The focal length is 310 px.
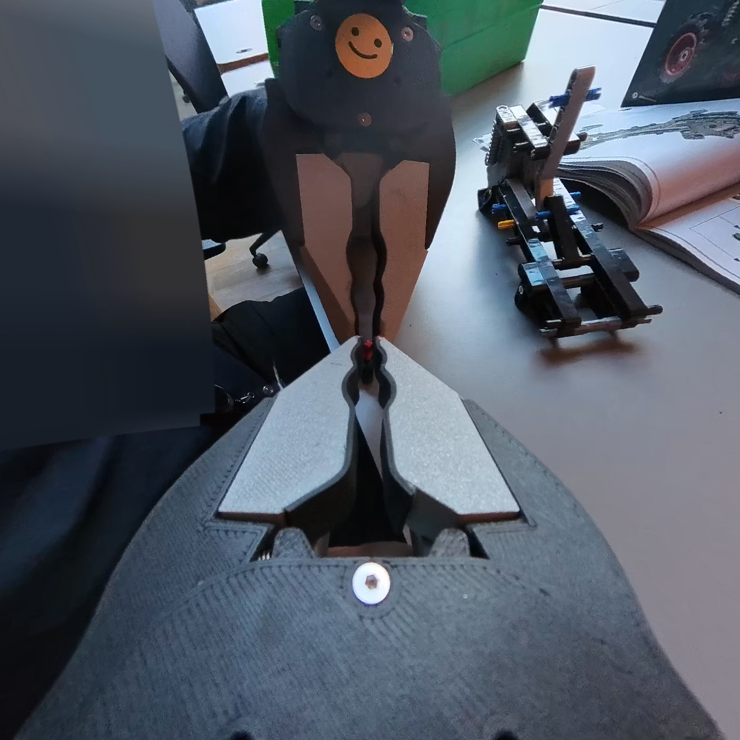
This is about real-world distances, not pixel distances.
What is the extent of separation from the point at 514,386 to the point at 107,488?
0.771ft

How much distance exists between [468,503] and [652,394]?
0.145 meters

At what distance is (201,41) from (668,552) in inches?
68.58

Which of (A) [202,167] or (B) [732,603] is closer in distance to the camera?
(B) [732,603]

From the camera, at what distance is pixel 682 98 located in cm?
27.1

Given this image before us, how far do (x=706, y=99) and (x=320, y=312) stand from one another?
36.8 centimetres

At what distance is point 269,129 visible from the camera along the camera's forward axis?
0.459ft

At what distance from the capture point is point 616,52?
0.399 metres

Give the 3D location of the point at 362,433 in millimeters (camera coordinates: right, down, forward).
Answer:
(-4, 33, 163)

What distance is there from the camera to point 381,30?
0.139 m

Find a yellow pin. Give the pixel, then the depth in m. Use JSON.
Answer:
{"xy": [506, 224], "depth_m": 0.197}

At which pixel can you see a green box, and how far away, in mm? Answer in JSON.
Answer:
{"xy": [480, 40], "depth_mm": 360}

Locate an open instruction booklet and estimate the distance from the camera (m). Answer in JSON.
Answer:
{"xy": [660, 192], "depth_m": 0.196}

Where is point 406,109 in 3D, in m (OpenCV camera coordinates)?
(0.017, -0.121, 0.144)

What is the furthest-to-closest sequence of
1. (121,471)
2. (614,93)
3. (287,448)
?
(614,93)
(121,471)
(287,448)

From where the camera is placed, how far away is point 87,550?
0.535 ft

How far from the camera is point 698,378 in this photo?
152mm

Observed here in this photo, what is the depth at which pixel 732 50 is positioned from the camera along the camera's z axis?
23.6cm

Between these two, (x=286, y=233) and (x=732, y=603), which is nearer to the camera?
(x=732, y=603)

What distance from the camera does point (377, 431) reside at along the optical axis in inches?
6.28
